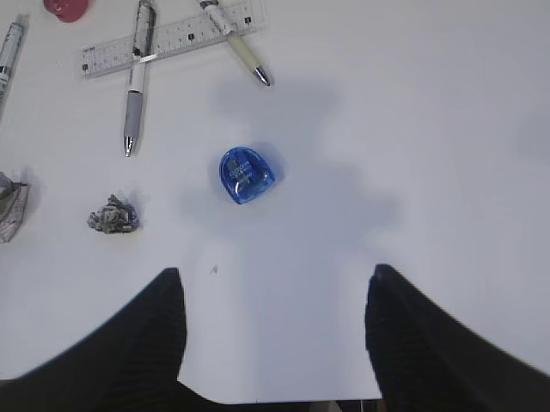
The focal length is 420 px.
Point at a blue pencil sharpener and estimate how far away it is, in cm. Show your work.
Location: (247, 176)
Endpoints: (229, 150), (259, 195)
Apparent size = √((259 - 229)² + (195 - 150)²) = 54 px
True size ≈ 4.2 cm
Depth = focal length × true size / apparent size = 420 × 4.2 / 54 = 32.7 cm
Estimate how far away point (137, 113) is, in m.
0.358
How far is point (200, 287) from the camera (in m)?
0.331
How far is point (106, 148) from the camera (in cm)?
36.7
